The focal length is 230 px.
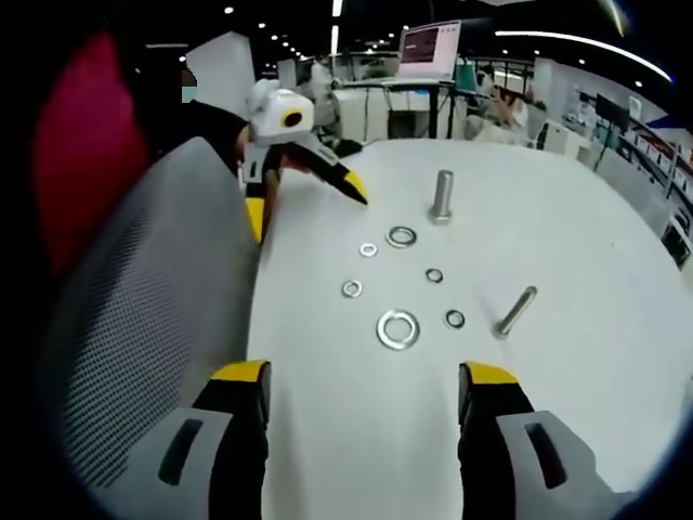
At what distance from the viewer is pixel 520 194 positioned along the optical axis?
329 mm

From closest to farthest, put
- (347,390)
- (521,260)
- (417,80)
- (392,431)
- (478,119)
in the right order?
(392,431), (347,390), (521,260), (417,80), (478,119)

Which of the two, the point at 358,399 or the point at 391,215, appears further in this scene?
the point at 391,215

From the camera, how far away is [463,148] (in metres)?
0.49

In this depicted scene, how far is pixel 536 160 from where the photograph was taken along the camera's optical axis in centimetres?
48.0

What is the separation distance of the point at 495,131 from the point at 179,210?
2057 millimetres

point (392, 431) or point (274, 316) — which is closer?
point (392, 431)

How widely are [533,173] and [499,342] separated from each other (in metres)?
0.49

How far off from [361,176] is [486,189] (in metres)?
0.23

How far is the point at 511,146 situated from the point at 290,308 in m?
0.80

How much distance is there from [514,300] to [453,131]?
2.09 m

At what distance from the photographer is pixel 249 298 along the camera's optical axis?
0.25 metres

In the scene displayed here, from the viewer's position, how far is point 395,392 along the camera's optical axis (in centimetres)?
14.7

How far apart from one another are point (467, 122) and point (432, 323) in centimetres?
220.1

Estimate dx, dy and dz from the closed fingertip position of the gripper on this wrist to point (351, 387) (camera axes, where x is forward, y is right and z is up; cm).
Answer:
(2.7, -0.6, -2.9)

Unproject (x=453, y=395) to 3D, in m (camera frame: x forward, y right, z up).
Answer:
(0.139, 0.074, -0.098)

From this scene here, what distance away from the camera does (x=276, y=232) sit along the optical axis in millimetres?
286

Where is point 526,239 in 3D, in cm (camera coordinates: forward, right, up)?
(24.7, 23.4, 3.3)

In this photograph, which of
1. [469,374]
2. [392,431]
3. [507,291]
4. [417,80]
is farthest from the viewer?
[417,80]

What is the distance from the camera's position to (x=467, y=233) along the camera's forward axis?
261 millimetres

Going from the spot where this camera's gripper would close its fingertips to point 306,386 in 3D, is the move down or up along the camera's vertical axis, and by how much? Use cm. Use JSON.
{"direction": "down", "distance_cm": 3.1}

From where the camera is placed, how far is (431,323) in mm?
184

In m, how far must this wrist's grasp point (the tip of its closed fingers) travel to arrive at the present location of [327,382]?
0.05

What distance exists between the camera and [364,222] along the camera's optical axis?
0.936 feet

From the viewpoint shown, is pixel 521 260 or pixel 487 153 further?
pixel 487 153

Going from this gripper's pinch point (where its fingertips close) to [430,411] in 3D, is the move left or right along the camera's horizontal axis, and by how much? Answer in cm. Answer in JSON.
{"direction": "right", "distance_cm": 5.1}

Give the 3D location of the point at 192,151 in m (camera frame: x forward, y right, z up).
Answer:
(0.201, -0.195, 0.136)
